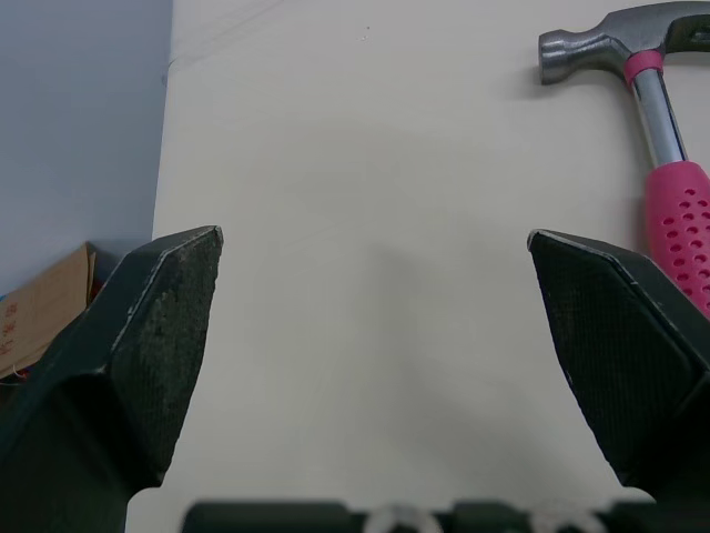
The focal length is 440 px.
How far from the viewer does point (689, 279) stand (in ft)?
0.422

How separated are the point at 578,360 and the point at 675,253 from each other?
0.269ft

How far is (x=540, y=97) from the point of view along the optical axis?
189 millimetres

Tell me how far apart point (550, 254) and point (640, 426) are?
0.038m

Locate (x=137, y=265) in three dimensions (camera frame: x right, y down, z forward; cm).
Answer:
(-3.4, 0.0, 6.8)

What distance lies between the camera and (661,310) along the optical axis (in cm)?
6.1

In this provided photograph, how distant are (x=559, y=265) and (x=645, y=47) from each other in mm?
137

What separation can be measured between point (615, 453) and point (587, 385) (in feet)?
0.038

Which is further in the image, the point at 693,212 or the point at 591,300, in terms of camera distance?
the point at 693,212

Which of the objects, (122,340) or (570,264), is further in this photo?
(570,264)

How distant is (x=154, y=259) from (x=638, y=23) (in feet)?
0.672

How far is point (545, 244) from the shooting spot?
0.310 ft

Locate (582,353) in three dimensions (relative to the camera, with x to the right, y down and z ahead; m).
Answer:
(0.041, 0.016, 0.078)

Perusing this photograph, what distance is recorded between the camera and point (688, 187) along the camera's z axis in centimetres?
13.7

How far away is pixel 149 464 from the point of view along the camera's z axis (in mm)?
63

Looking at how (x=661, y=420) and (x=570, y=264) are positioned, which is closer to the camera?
(x=661, y=420)

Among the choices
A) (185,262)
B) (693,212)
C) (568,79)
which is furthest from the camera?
(568,79)

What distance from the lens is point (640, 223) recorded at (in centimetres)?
14.6

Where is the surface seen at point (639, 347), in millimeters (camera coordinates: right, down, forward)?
(41, 12, 63)

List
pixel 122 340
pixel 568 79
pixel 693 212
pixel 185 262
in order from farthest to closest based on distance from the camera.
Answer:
pixel 568 79 > pixel 693 212 > pixel 185 262 > pixel 122 340

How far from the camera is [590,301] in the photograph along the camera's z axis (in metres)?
0.075

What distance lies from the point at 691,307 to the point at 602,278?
0.013 m

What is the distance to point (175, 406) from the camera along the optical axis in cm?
7.1
